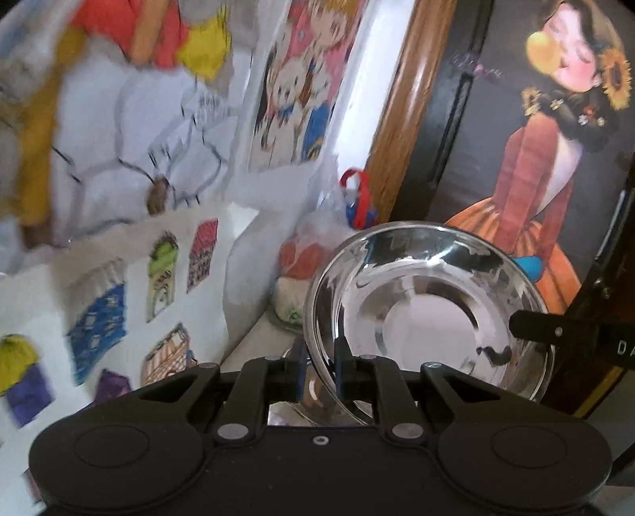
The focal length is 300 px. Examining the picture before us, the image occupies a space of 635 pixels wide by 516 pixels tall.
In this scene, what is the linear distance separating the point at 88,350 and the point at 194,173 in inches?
5.65

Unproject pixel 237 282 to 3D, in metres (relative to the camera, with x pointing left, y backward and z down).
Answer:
(0.099, -0.362, 0.030)

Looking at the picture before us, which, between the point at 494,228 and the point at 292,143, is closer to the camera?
the point at 292,143

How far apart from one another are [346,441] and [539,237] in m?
0.919

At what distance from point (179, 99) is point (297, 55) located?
0.565ft

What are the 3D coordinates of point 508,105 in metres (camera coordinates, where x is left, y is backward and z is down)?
(-0.506, -0.598, -0.417)

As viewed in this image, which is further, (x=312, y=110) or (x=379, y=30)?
(x=379, y=30)

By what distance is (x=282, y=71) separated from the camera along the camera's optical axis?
9.89 inches

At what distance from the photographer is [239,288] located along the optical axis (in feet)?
1.220

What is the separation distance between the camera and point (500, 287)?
7.55 inches

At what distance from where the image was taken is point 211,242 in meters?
0.261

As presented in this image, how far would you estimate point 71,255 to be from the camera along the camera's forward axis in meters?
0.114

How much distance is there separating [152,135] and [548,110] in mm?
908

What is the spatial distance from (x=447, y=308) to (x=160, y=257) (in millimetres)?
210

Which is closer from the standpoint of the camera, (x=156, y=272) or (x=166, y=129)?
(x=166, y=129)

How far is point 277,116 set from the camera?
0.940 feet

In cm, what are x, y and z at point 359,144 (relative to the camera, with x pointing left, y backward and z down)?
(-8.1, -55.1, -22.3)

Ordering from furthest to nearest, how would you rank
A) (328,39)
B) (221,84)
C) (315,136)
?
(315,136), (328,39), (221,84)

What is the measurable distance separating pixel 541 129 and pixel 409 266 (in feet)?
2.490

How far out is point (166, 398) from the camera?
7.1 cm

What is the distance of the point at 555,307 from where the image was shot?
2.461ft

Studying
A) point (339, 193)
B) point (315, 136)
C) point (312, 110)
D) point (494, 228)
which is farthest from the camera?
point (494, 228)

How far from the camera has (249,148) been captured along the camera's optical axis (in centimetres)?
26.1
